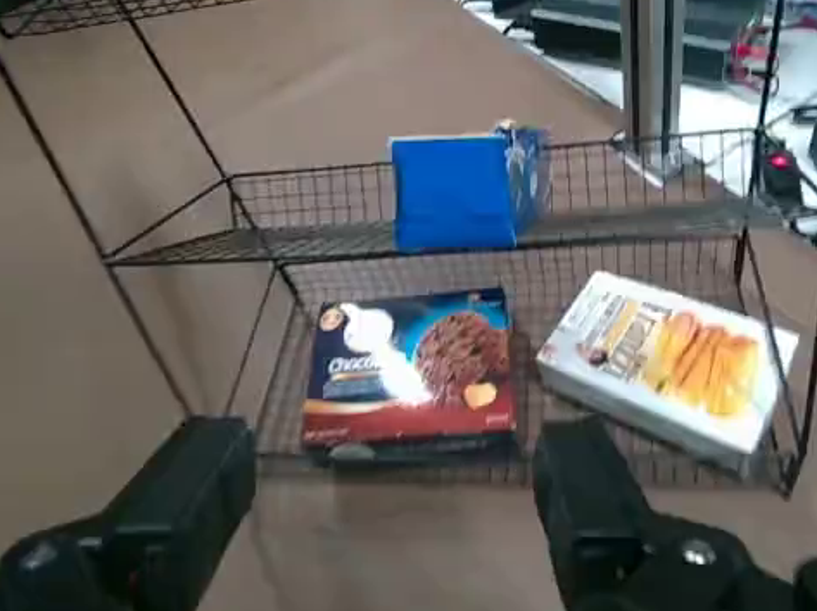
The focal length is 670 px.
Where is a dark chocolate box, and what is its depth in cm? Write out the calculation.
Location: (408, 384)
Edges: (308, 387), (508, 368)
Size in pixels = √((508 - 308)² + (387 - 368)²) = 201 px
Physical size ≈ 15.1 cm
Depth = focal length · physical size / size in pixels = 670 · 15.1 / 201 = 50.3 cm
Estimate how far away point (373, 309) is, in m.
0.547
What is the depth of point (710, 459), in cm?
45.3
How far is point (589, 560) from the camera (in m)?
0.101
